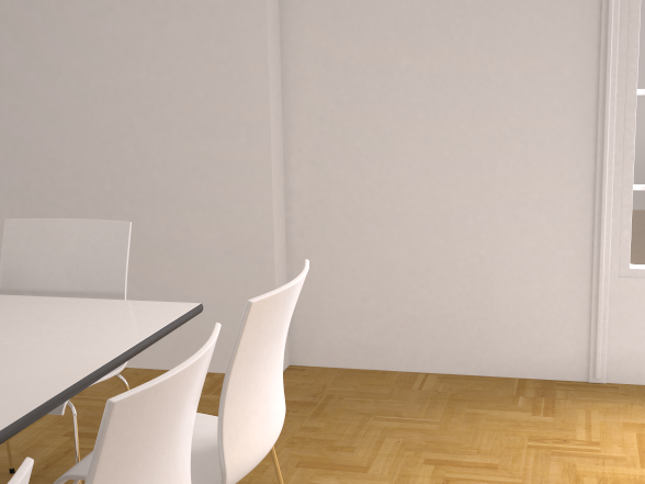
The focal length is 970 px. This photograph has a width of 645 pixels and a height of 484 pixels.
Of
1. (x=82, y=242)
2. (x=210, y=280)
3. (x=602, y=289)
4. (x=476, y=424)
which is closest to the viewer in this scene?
(x=82, y=242)

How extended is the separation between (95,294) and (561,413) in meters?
1.96

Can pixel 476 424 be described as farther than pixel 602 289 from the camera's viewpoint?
No

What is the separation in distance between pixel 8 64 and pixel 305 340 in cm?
192

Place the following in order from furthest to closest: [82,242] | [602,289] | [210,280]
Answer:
[210,280]
[602,289]
[82,242]

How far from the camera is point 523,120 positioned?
4259 millimetres

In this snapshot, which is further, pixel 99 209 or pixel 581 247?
pixel 99 209

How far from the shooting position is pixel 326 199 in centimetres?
455

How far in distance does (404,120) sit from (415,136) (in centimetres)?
9

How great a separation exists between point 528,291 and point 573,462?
3.47 feet

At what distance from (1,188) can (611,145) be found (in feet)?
9.43

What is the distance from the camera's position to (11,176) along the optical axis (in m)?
4.75

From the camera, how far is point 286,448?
371 centimetres

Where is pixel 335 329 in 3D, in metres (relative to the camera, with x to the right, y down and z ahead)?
(0.06, 0.42, 4.66)

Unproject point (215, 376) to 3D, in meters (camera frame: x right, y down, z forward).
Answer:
(-0.50, 0.64, 4.60)

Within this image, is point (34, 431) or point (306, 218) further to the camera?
point (306, 218)

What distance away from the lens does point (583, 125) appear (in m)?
4.20

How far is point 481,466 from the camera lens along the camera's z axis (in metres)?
3.49

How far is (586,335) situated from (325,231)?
4.23 feet

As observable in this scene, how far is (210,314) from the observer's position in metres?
4.61

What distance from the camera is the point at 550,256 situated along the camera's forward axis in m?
4.33

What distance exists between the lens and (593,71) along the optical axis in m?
4.15

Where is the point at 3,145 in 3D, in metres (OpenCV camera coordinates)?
(-1.53, -0.46, 4.73)
